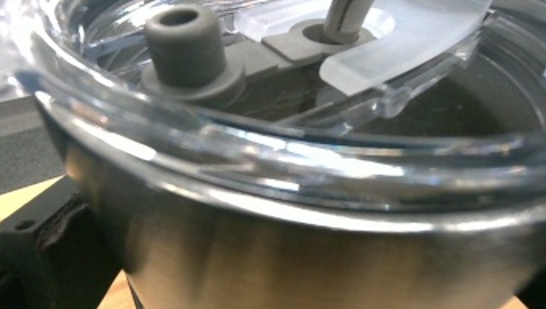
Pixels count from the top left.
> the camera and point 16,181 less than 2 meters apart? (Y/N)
Y
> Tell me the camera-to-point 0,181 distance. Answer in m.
Close to 1.22 meters.
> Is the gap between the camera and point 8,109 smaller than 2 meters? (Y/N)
Y
